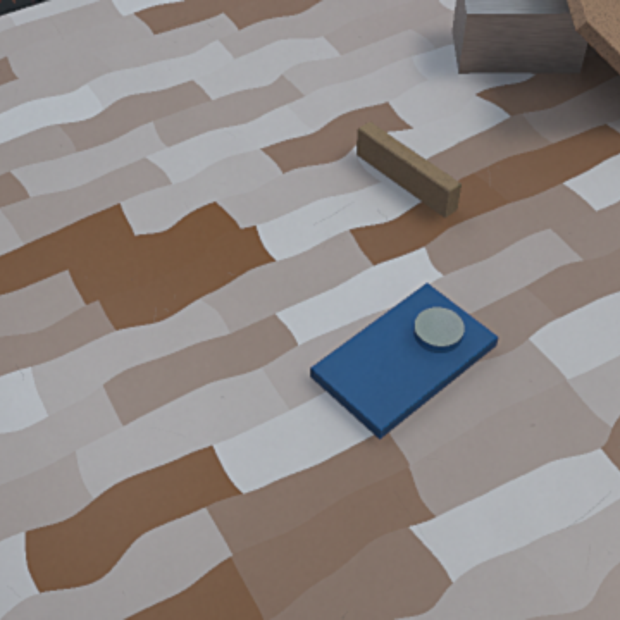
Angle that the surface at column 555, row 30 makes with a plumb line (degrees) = 0
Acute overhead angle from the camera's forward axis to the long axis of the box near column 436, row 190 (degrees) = 42
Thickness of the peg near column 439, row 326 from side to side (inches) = 1.0
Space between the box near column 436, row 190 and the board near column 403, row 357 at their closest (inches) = 2.2
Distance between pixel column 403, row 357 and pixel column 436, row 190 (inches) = 4.5
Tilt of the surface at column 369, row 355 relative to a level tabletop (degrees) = 0
